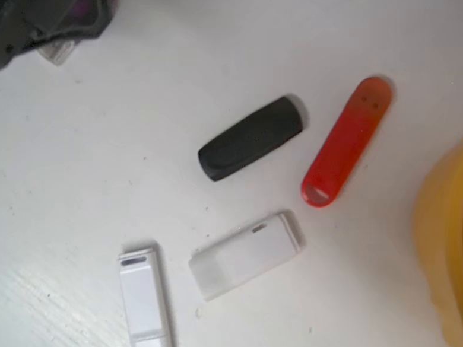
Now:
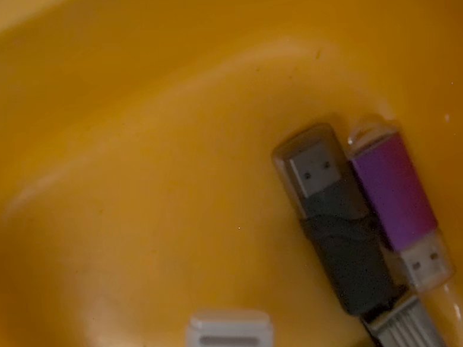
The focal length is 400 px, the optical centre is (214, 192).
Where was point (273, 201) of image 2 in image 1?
out of view
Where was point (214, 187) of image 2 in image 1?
out of view
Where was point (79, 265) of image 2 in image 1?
out of view
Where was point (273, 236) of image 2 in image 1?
out of view
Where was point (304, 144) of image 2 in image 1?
out of view
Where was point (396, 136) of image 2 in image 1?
out of view
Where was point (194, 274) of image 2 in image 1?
out of view
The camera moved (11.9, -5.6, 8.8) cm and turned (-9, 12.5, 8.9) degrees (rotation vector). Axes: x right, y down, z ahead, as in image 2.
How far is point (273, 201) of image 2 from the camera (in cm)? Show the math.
In image 1: out of view, so can't triangulate
Estimated depth ~ 12.2 cm
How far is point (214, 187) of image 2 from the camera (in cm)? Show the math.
In image 1: out of view, so can't triangulate
Estimated depth ~ 12.0 cm
